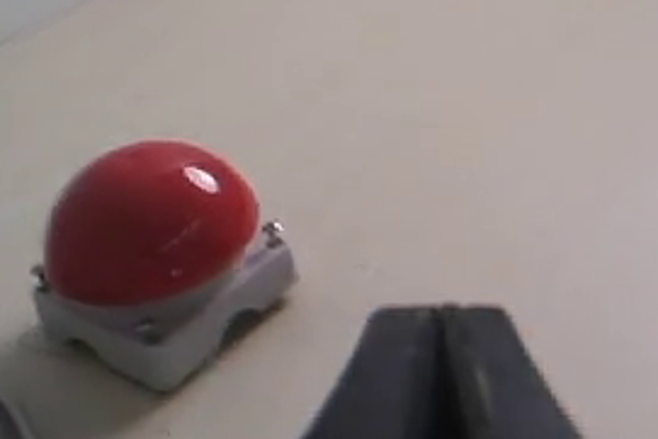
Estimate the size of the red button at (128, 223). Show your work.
Physical size ≈ 8.7 cm
Edge pixels: (49, 223), (258, 223)
Size in pixels = 258 - 49 = 209 px
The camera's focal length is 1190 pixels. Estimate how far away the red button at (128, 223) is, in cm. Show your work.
Distance from the camera = focal length · physical size / size in pixels = 1190 · 8.7 / 209 = 49.5 cm
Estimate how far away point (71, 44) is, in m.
0.803
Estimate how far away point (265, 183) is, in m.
0.624
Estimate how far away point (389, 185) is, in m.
0.612
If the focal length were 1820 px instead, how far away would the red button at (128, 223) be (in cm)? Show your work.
Distance from the camera = focal length · physical size / size in pixels = 1820 · 8.7 / 209 = 75.8 cm
